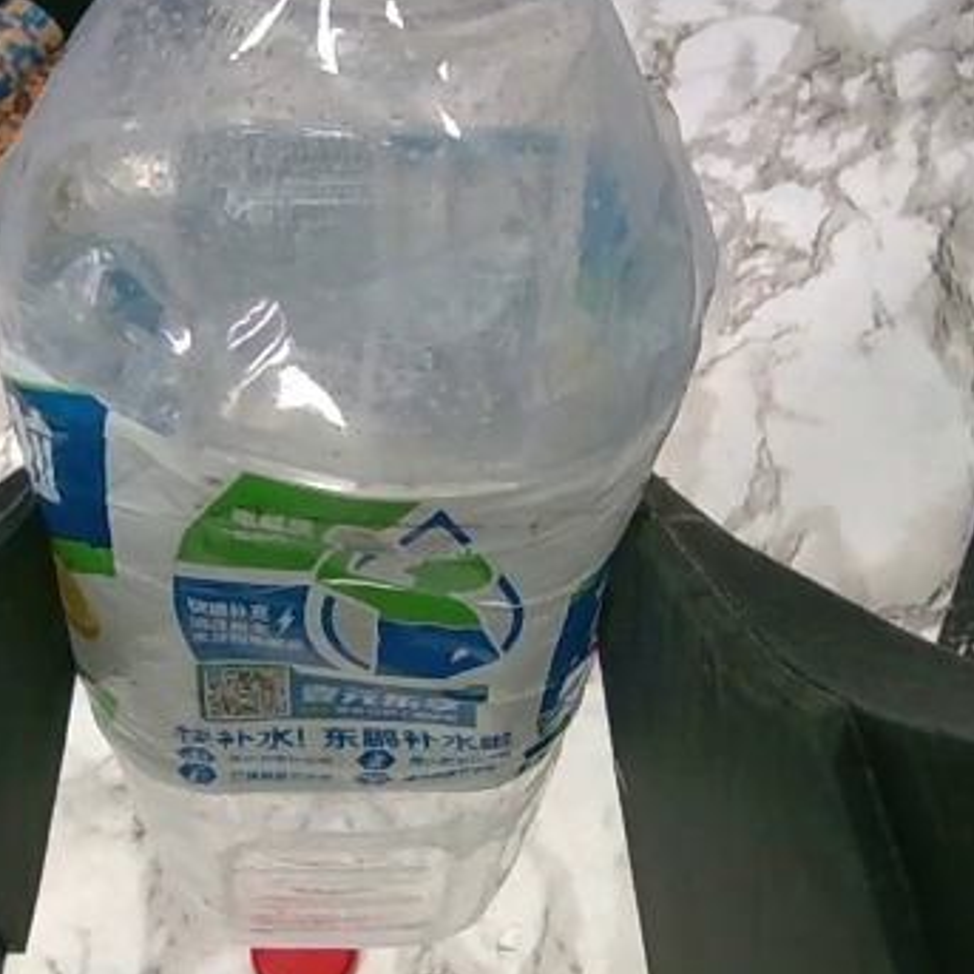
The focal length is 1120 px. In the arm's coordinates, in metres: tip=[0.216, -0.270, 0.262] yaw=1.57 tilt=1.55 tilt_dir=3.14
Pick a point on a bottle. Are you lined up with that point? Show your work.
Bottle: pixel (345, 237)
Where the gripper would land if it went straight down: (346, 477)
Error right in the picture ≈ 0.002 m
Error up in the picture ≈ -0.012 m (measured parallel to the ground, though from here the point appears above the landing spot)
Picture right, in the arm's axes = (cos(yaw), sin(yaw)) = (cos(1.57), sin(1.57)) = (0.001, 1.000)
Picture up, in the arm's axes = (-sin(yaw), cos(yaw)) = (-1.000, 0.001)
Move = error right · picture right + error up · picture up = 0.002 · (0.001, 1.000) + (-0.012) · (-1.000, 0.001) = (0.012, 0.002) m
Target = tip + move = (0.216, -0.270) + (0.012, 0.002) = (0.228, -0.268) m
Length of the move = √(0.012² + 0.002²) = 0.012 m
Lined up (within 0.02 m)? 0.012 < 0.02, so yes
